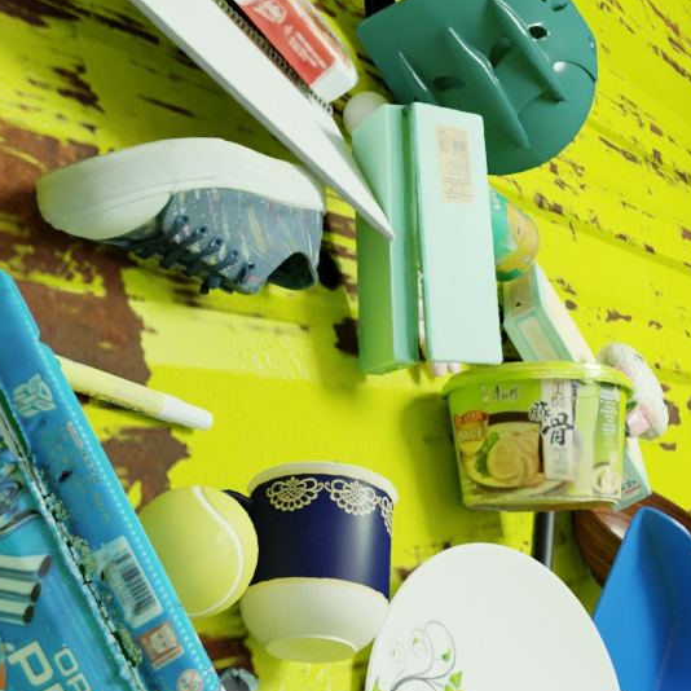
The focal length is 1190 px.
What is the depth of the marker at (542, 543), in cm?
98.2
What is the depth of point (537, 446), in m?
0.845
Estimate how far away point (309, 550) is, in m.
0.609
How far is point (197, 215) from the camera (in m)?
0.650
